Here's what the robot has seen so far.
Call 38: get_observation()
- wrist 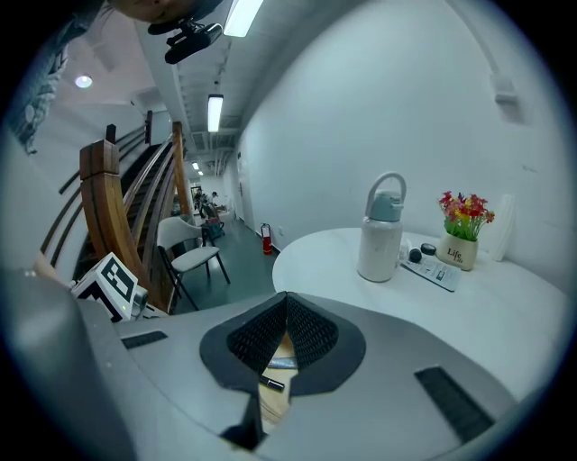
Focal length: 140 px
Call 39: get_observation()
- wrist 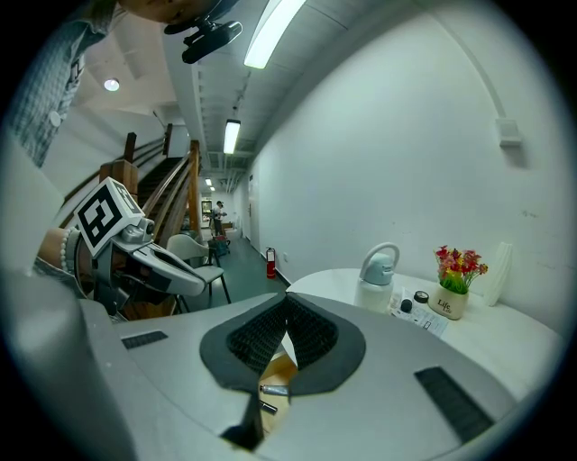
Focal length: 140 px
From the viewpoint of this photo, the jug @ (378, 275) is 23.8 centimetres away.
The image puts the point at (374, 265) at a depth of 24.6 centimetres.
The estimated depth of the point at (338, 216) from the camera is 88.5 centimetres.
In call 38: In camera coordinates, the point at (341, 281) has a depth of 27.2 centimetres.
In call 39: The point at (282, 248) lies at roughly 178.2 centimetres from the camera.
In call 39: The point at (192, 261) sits 171.6 centimetres from the camera.
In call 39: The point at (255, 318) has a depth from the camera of 7.4 centimetres.
